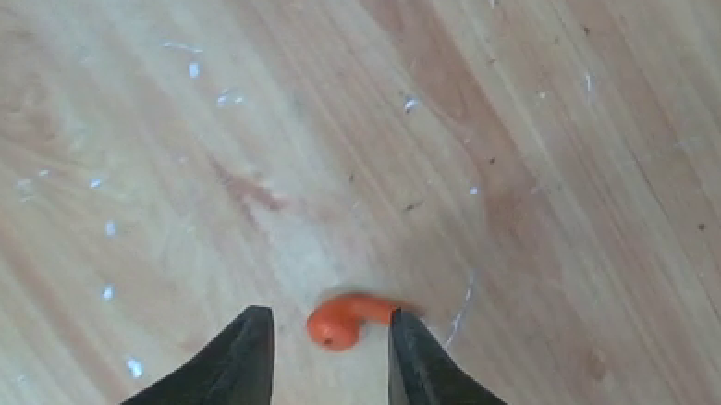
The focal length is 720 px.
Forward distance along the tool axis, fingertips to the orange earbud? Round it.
About 3 centimetres
